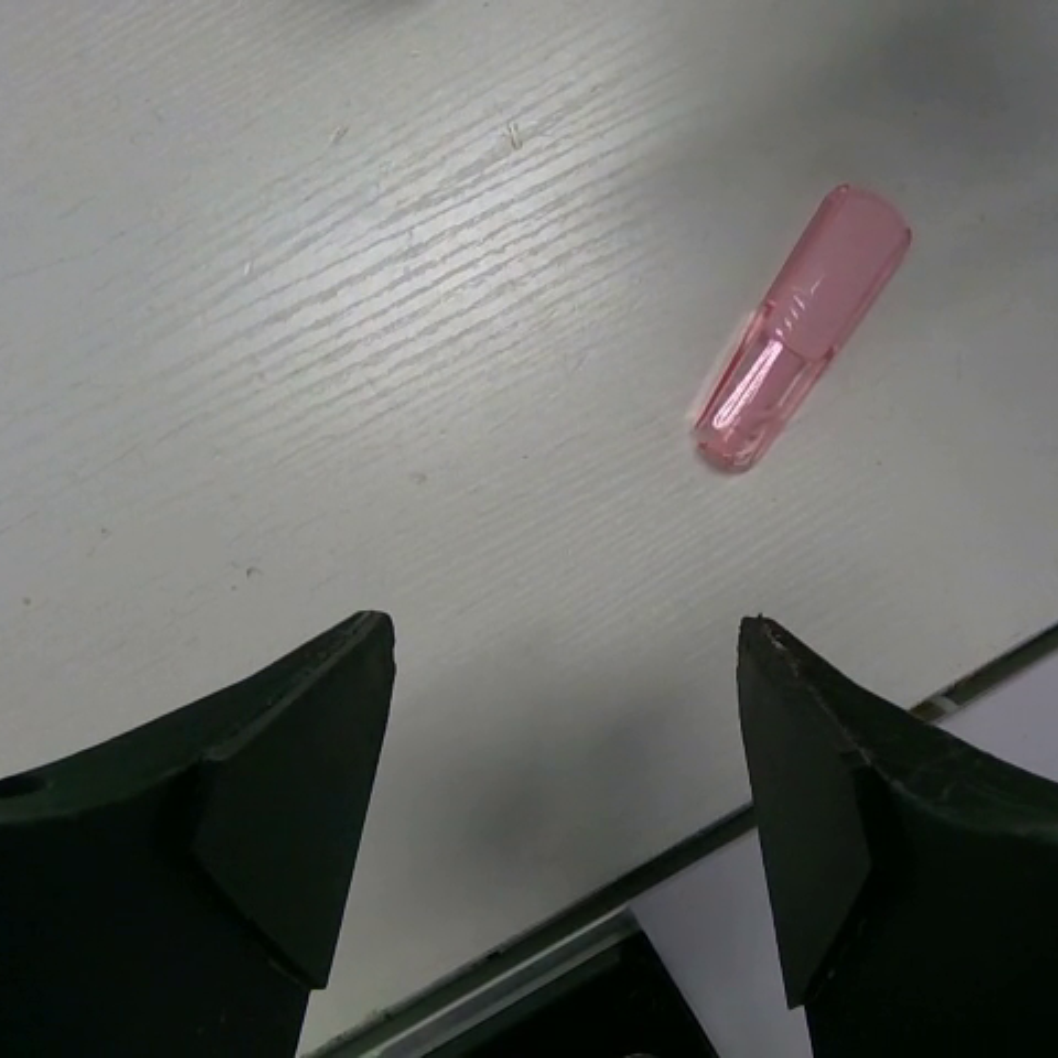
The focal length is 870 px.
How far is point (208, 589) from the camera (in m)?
0.245
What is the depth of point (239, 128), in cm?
23.4
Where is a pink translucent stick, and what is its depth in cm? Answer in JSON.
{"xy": [856, 241], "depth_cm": 24.3}
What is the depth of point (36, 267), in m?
0.234
